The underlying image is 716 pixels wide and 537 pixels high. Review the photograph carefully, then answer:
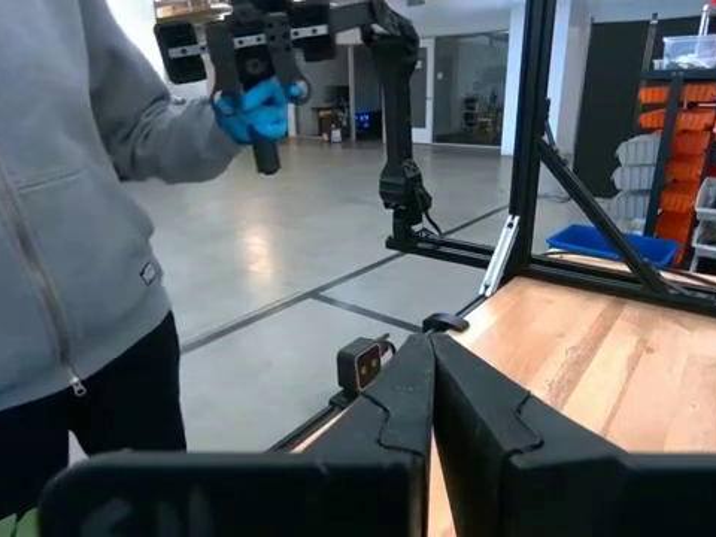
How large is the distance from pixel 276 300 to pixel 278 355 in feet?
2.030

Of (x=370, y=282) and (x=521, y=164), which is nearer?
(x=521, y=164)

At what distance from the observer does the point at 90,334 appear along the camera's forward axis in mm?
541

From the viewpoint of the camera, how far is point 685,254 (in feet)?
7.240

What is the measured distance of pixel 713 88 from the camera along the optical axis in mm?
2086

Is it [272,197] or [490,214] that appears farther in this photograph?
[272,197]

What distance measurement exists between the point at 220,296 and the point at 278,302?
38.8cm

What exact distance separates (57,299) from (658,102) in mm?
2728

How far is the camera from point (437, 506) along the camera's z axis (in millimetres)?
378

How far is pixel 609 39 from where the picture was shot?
12.292ft

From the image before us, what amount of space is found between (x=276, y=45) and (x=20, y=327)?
0.366 m

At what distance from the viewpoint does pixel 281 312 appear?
2.658 metres

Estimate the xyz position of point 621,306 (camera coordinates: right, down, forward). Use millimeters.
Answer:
(399, 57, 707)

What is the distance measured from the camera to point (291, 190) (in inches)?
210.86

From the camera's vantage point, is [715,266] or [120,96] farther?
[715,266]

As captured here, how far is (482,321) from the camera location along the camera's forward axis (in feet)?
2.225

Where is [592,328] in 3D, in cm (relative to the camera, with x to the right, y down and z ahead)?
(32.4, 8.3, 64.6)

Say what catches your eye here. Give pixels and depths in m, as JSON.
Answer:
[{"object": "grey hoodie", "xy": [35, 255], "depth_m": 0.466}]
